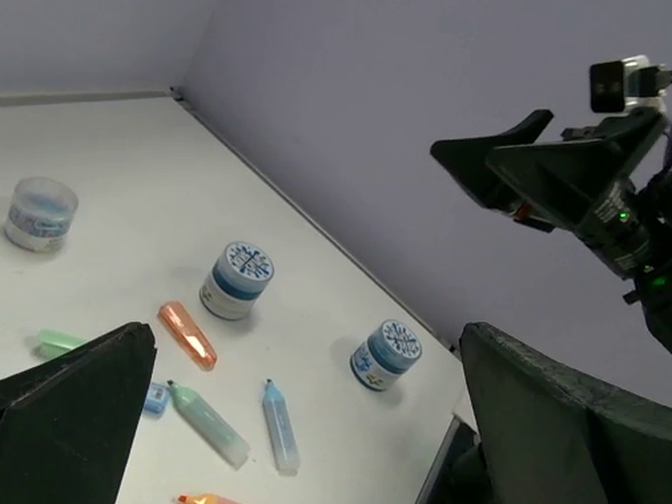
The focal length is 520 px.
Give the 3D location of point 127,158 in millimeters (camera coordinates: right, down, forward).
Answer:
(-291, -129, 723)

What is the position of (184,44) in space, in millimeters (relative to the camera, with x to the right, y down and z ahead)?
(-263, -359, 909)

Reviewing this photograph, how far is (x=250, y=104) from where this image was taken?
939mm

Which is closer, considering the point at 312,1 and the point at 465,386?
the point at 465,386

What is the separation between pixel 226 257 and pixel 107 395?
465 millimetres

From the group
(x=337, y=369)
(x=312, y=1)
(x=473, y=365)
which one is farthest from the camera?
(x=312, y=1)

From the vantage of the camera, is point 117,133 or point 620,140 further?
point 117,133

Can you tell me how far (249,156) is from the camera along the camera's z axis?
0.970 metres

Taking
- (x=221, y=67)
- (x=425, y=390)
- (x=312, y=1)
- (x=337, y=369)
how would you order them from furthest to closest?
(x=221, y=67) > (x=312, y=1) > (x=425, y=390) > (x=337, y=369)

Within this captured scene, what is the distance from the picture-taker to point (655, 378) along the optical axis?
2.554 feet

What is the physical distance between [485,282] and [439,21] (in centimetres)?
40.1

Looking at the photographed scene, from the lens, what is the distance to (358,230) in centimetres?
91.1

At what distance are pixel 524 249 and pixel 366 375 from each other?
0.338 metres

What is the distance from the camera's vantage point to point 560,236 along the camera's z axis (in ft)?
2.552

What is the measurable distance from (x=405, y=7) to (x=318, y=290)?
43.8cm

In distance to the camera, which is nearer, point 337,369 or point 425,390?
point 337,369

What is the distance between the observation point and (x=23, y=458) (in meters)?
0.086

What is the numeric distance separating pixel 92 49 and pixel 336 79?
0.368m

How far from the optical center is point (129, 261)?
1.921 feet

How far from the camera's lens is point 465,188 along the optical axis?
461mm

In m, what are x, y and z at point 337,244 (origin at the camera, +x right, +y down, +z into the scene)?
(0.002, -0.013, 0.881)

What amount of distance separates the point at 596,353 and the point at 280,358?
0.508 m

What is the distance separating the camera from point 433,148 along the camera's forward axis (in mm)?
442
